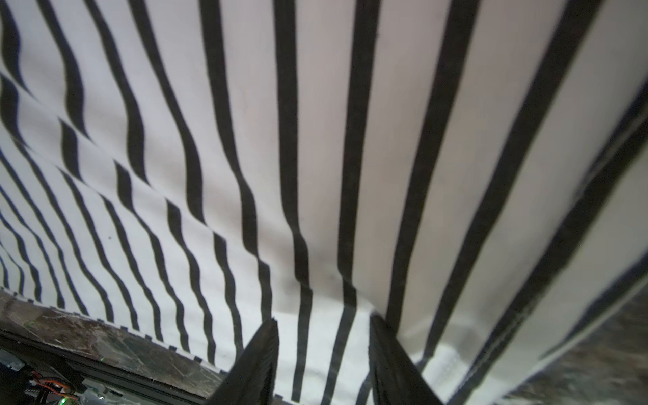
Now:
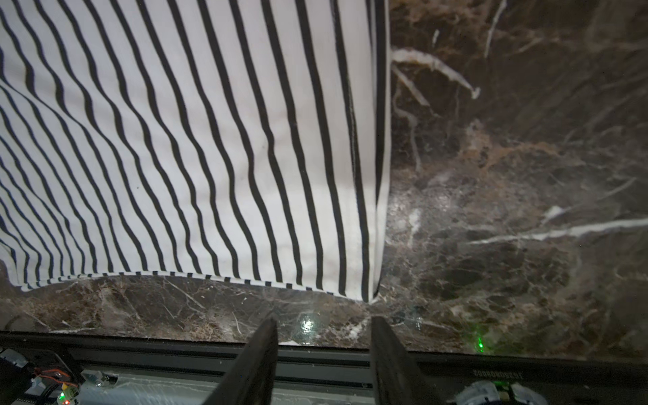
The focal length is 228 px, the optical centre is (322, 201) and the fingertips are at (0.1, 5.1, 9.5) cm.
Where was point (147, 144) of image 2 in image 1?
[123, 197]
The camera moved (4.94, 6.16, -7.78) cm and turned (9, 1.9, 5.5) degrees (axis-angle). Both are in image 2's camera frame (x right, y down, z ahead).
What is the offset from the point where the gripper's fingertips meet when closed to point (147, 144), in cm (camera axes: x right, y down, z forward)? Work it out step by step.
Same point in image 1: (123, 197)
Lens distortion: small
Corrected for the turn = (123, 197) rotated by (-9, -1.9, -5.5) degrees = (108, 254)
Disparity in y = 254 - 144 = 110 px
Pixels from centre = 254 - 201 = 53 px
Depth = (focal length * move down - pixels from centre * move ahead) / disparity = (228 * 6.16 - 53 * (-7.78)) / 110 = (1404.48 - (-412.34)) / 110 = 1816.82 / 110 = 16.5 cm
Right of the camera ~ -12.7 cm
Down from the camera ~ -3.8 cm
From the fingertips = (right, down, depth) - fingertips = (-12.7, -3.8, 16.5) - (0.1, 5.1, 9.5) = (-12.8, -8.9, 7.0) cm
Between the fingers? no
